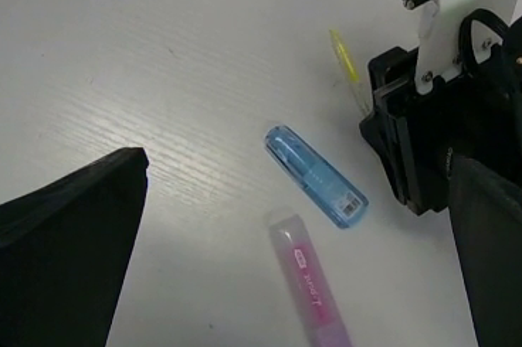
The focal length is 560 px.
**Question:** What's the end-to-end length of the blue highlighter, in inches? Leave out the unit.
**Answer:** 3.4

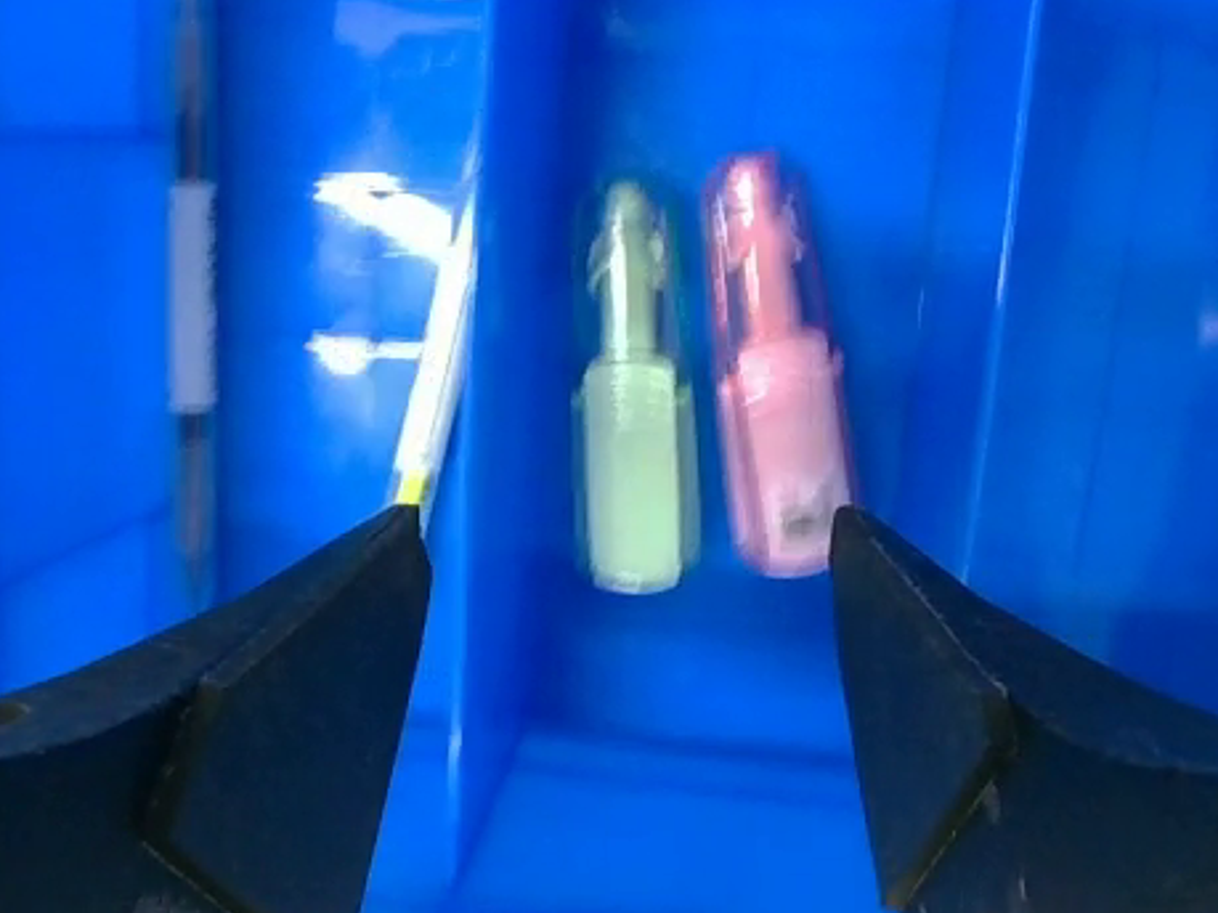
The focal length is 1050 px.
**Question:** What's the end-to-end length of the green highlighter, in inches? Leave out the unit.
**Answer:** 3.3

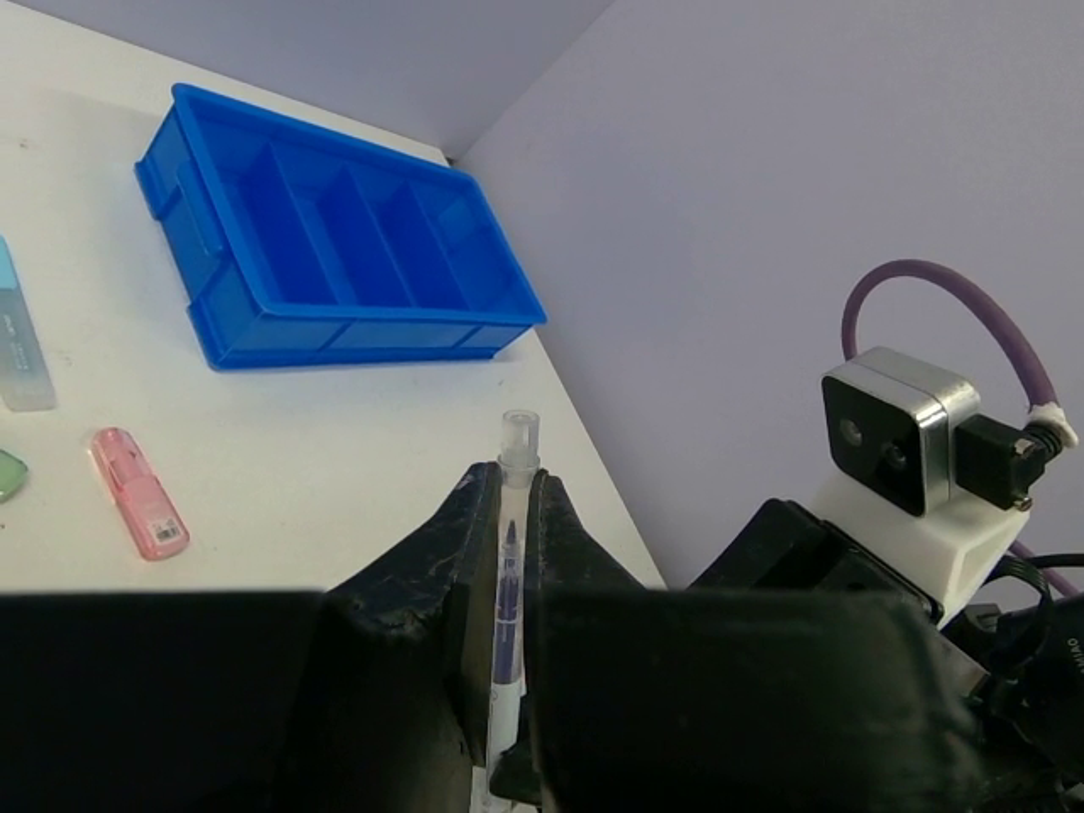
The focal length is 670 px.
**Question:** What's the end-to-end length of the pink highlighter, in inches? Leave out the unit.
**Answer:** 3.4

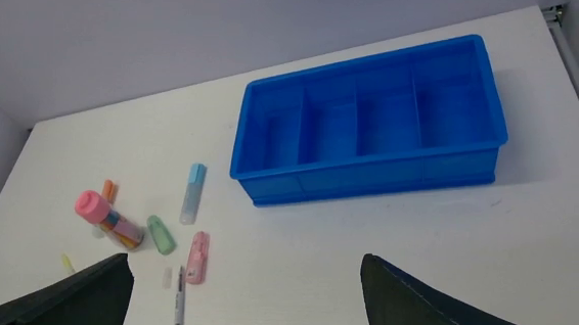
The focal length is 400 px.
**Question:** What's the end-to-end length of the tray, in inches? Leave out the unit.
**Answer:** 13.7

